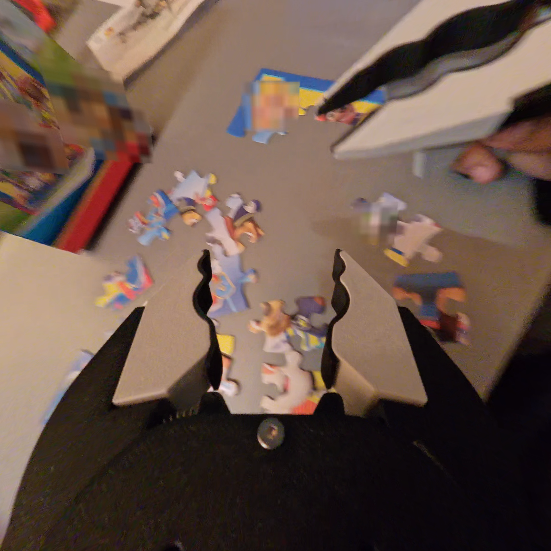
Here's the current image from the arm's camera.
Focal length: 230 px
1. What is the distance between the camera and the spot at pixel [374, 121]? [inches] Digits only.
4.0
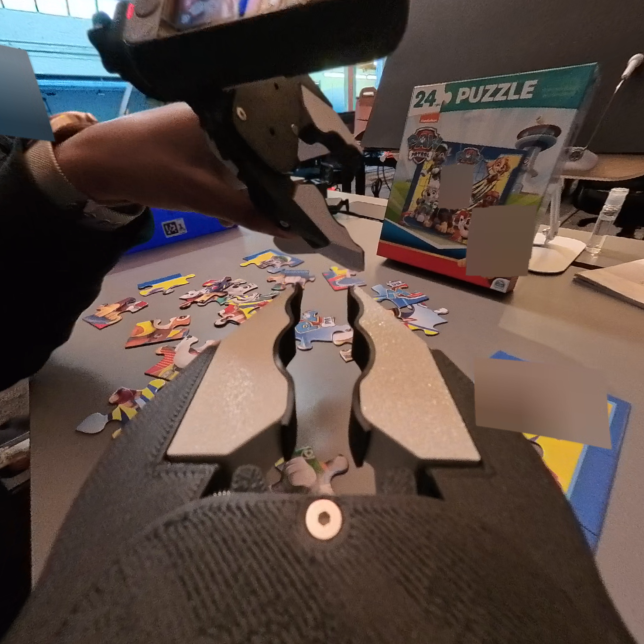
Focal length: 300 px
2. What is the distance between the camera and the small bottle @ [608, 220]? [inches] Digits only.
15.9
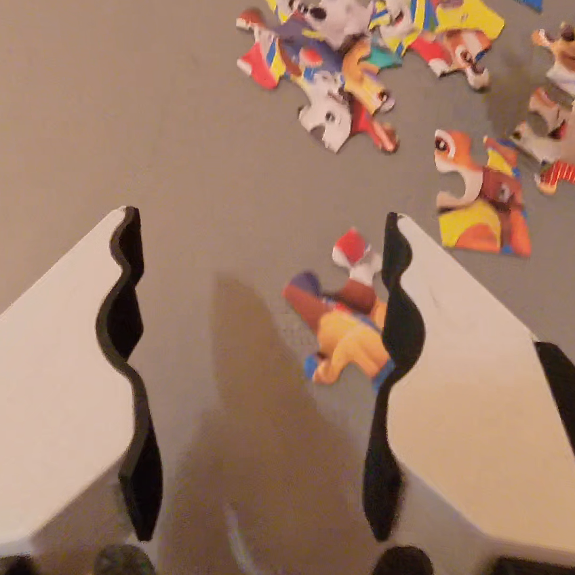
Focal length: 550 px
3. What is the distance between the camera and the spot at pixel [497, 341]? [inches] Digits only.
3.7
